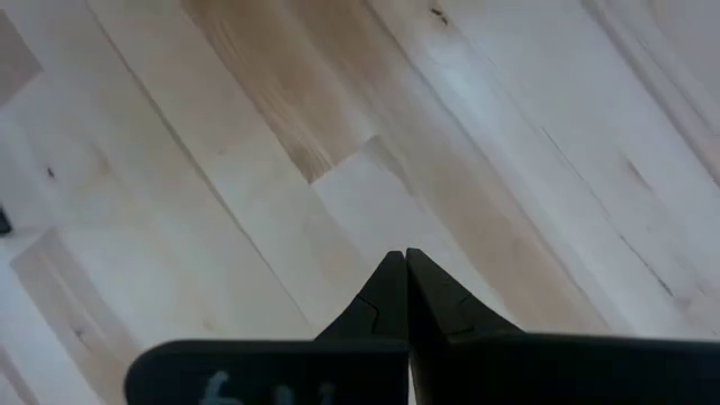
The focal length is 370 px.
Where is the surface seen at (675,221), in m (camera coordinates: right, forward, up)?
(0.149, 0.170, -0.007)

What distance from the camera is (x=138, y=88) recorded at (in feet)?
0.669

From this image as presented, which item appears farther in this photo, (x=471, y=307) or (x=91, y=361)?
(x=91, y=361)

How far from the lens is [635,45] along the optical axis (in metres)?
0.171

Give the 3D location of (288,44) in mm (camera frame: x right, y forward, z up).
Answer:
(-39, 192, 85)

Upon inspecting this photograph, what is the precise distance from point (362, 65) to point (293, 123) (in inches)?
1.85

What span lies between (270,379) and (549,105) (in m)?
0.186

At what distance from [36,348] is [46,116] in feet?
0.457

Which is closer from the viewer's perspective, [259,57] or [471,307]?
[471,307]

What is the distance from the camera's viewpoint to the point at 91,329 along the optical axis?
21.2 cm

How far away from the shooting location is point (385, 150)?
7.38 inches

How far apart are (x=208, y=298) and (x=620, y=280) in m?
0.213

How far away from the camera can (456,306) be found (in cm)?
6.8

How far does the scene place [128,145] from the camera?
206 millimetres

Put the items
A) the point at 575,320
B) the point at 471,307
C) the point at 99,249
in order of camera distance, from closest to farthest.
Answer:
the point at 471,307, the point at 575,320, the point at 99,249

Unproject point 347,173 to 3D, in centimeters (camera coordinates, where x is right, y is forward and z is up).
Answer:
(-0.7, 19.0, 1.6)

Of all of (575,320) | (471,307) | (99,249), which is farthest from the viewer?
(99,249)

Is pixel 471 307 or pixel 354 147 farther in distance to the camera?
pixel 354 147

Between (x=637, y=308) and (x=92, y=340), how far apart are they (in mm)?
296

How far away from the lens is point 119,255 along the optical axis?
20.9 cm

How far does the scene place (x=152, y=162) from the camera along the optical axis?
0.204 metres

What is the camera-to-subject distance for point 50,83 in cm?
21.1

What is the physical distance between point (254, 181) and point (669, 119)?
207 mm
